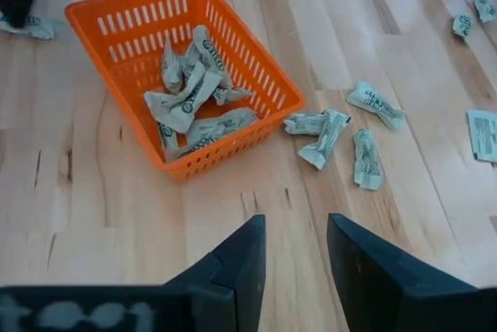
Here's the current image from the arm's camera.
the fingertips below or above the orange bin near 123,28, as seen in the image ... below
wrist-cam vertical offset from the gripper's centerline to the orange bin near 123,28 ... up by 83 millimeters
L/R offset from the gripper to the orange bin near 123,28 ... left by 132 millimeters
